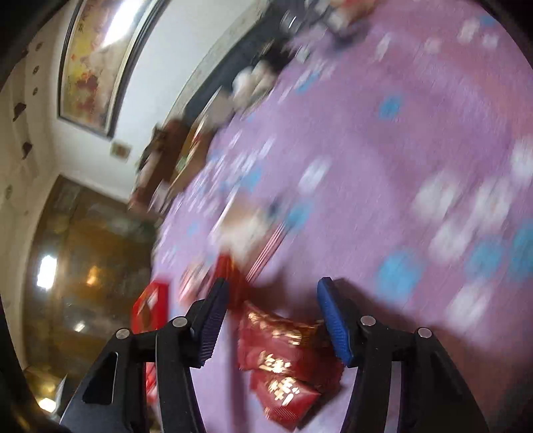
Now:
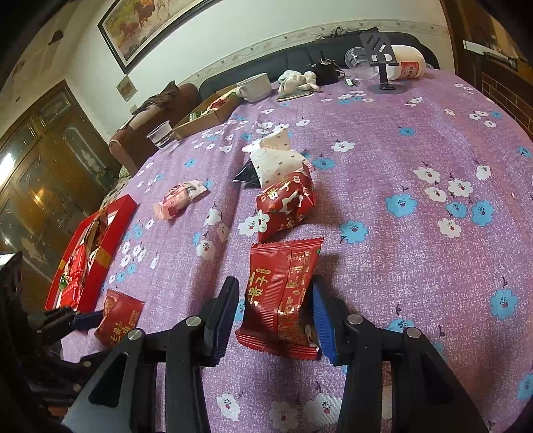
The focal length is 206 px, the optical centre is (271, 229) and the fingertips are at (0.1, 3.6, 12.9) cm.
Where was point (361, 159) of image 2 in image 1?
[339, 193]
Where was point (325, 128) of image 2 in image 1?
[292, 144]
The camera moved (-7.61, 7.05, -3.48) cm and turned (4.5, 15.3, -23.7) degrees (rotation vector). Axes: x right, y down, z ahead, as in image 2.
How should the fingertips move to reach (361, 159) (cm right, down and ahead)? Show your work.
Match in image 1: (339, 193)
Lens distortion: too large to triangulate
Depth by eye ≈ 18.3 cm
Right of the camera ≈ 9.0 cm
Down from the camera ≈ -7.1 cm
From the fingertips = (right, down, depth) − fingertips = (9.0, -7.1, 18.3) − (0.1, 3.6, 12.9) = (8.9, -10.7, 5.4) cm
Would closing now pinch that exact spot? no
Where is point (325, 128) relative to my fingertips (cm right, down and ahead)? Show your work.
Match in image 1: (292, 144)
Lens distortion: too large to triangulate
Depth by eye ≈ 24.5 cm
Right of the camera ≈ 7.3 cm
Down from the camera ≈ -13.6 cm
From the fingertips = (right, down, depth) − fingertips = (7.3, -13.6, 24.5) − (0.1, 3.6, 12.9) = (7.2, -17.2, 11.6) cm
Would closing now pinch that exact spot? no
